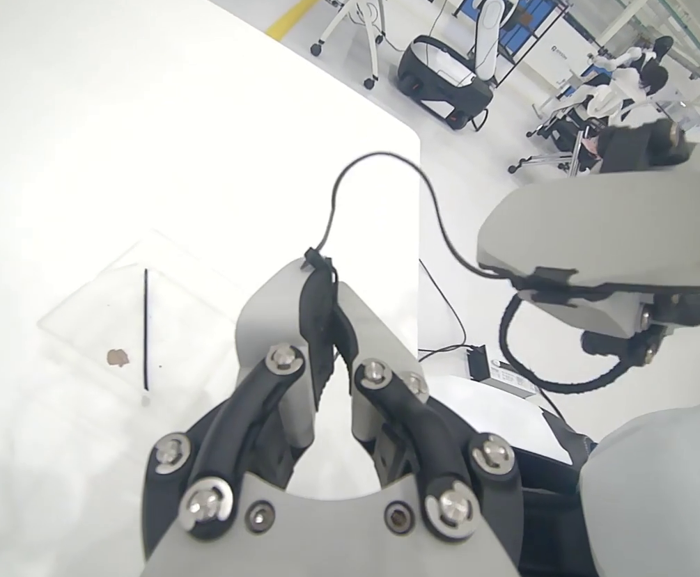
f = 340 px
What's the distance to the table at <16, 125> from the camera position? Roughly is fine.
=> 25 cm
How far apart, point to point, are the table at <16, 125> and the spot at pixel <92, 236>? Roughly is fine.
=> 13 cm
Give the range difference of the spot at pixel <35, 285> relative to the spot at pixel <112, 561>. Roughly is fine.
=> 4 cm
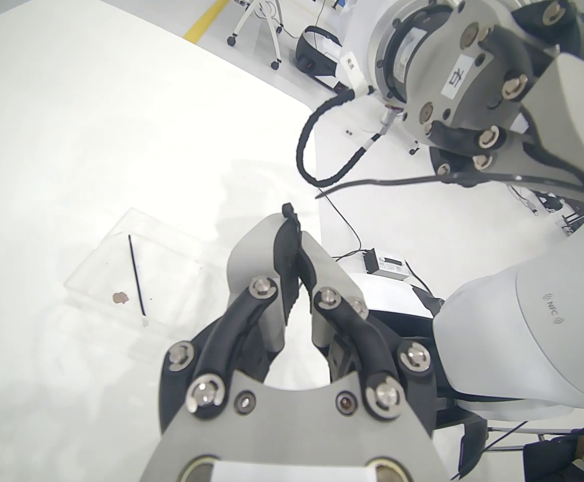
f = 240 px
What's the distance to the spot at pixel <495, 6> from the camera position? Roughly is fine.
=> 9 cm
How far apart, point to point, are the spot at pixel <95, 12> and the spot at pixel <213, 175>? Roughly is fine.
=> 43 cm
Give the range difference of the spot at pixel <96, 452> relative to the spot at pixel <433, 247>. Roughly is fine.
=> -163 cm
